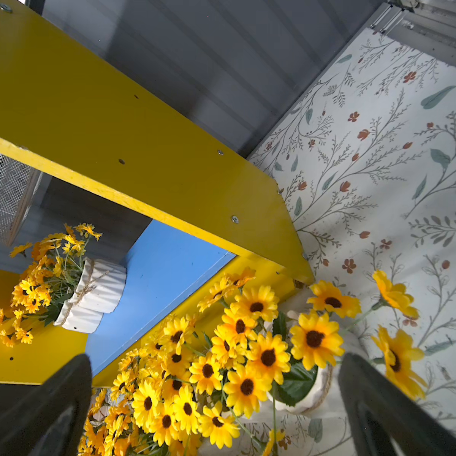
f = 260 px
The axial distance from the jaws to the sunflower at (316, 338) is 6.6 cm.
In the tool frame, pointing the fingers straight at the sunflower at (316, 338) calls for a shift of 6.7 cm to the right and 6.0 cm down.
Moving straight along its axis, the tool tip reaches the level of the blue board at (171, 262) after 25.2 cm.
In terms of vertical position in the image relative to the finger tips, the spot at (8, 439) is further down.
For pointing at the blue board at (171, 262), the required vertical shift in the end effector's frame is down.
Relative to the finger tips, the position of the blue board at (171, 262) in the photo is higher.
